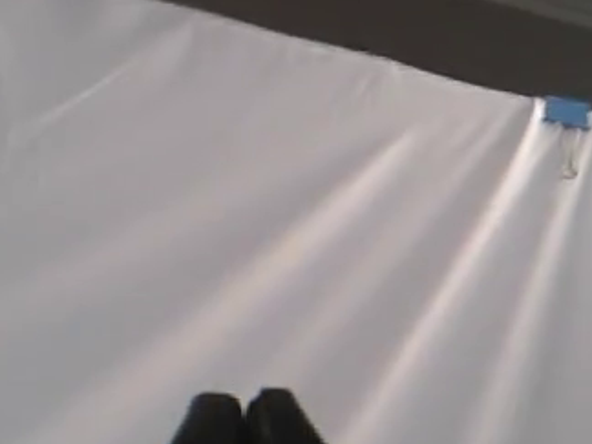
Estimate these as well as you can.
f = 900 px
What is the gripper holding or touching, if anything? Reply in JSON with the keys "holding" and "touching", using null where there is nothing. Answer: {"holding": null, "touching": null}
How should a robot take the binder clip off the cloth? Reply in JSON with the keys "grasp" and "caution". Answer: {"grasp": "Squeeze the clip's wire handles together to open its jaws, then lift it away from the cloth's edge", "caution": "Don't pull on the clip while it is shut, as that could tug or tear the cloth, and the cloth may sag once it is released"}
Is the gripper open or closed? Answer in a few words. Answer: Closed, or very nearly so
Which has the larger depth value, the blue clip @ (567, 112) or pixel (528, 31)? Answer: pixel (528, 31)
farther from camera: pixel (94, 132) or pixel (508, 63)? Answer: pixel (508, 63)
